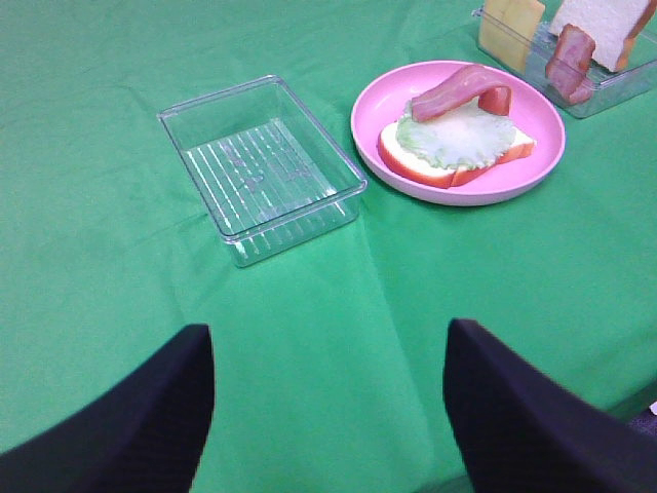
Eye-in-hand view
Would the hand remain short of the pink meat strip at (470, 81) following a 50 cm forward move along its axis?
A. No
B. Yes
A
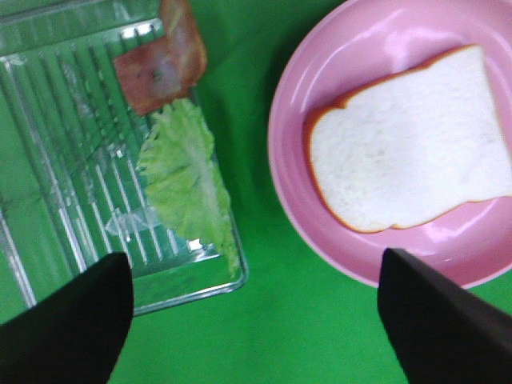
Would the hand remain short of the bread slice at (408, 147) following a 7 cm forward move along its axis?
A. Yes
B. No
A
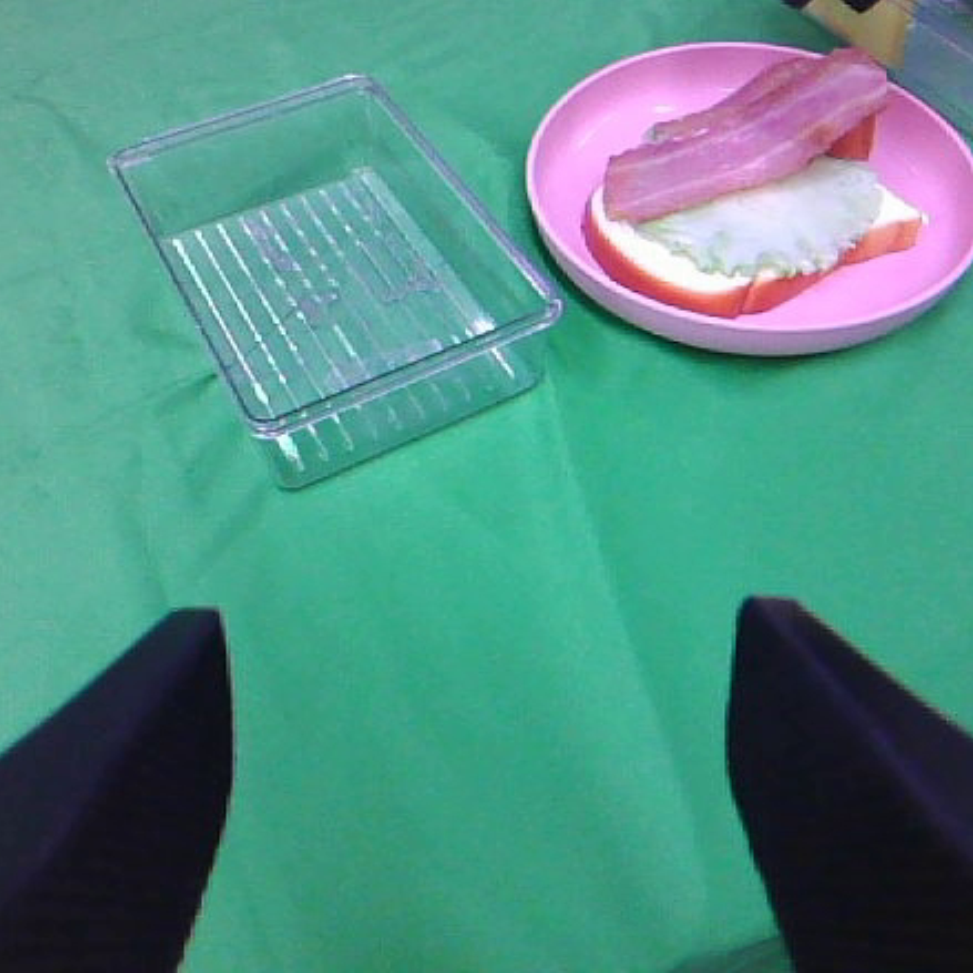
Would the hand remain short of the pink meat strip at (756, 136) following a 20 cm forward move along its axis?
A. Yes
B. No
A
